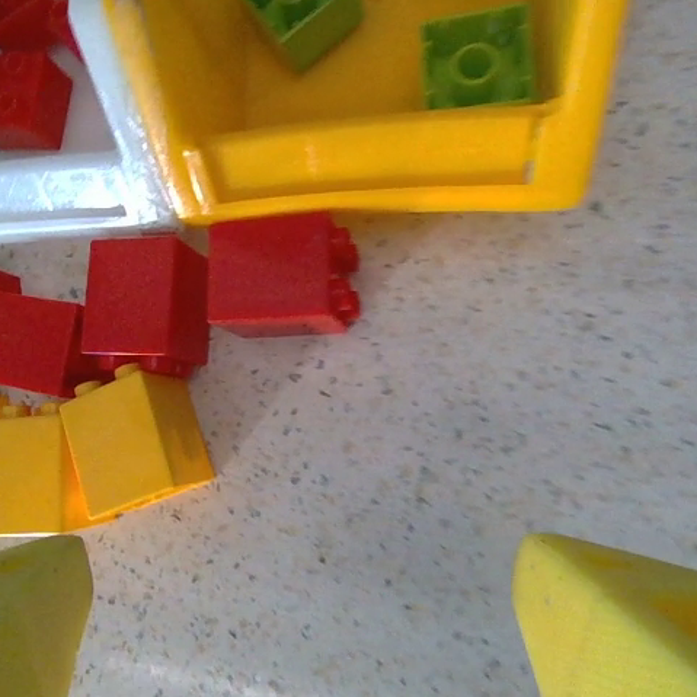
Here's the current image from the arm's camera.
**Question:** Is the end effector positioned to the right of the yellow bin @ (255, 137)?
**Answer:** yes

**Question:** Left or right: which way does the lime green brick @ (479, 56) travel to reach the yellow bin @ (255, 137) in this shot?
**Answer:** left

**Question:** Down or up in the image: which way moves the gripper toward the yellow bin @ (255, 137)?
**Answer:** up

